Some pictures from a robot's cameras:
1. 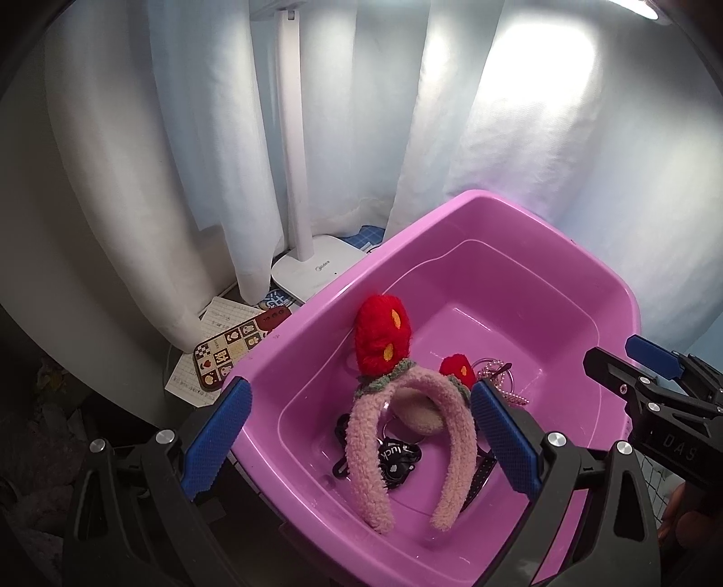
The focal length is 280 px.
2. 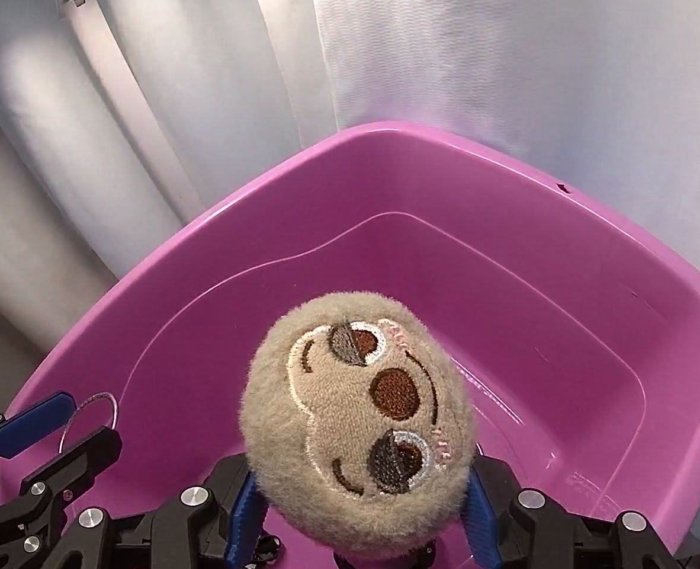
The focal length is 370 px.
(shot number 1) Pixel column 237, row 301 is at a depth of 40.5 cm.
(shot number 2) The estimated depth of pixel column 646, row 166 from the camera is 13.9 cm.
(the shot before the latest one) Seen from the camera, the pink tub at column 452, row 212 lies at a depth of 25.3 cm.
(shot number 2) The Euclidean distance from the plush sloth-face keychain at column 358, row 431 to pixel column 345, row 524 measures 2.3 cm.
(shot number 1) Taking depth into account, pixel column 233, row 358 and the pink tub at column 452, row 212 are 32.0 cm apart.
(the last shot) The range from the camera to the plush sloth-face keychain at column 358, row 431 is 7.9 cm.
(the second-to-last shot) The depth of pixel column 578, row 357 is 26.3 cm.
